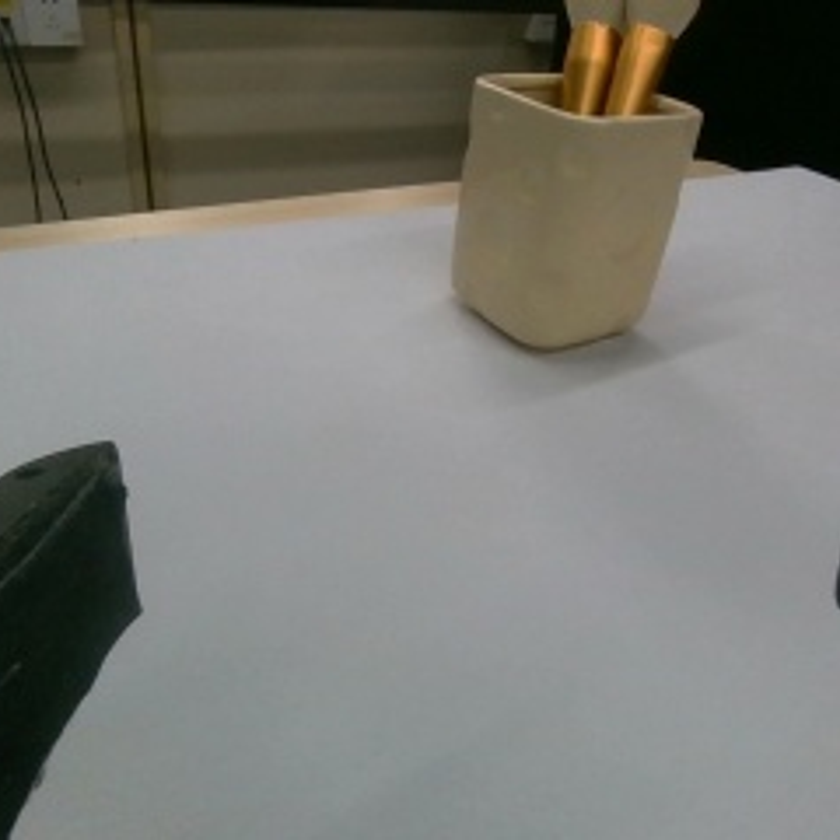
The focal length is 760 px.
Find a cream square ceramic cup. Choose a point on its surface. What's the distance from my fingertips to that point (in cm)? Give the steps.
Where the fingertips would meet: pixel (475, 471), depth ≈ 11.4 cm
Cream square ceramic cup: pixel (572, 180), depth ≈ 30.8 cm
Ahead = object depth - fingertip depth = 30.8 - 11.4 = 19.4 cm
Right of the fingertips ≈ 5.6 cm
Down from the fingertips ≈ -10.5 cm
Distance = √(ahead² + right² + down²) = √(19.4² + 5.6² + (-10.5)²) = 22.8 cm
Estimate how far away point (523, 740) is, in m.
0.194
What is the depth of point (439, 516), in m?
0.261
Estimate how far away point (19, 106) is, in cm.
125.9
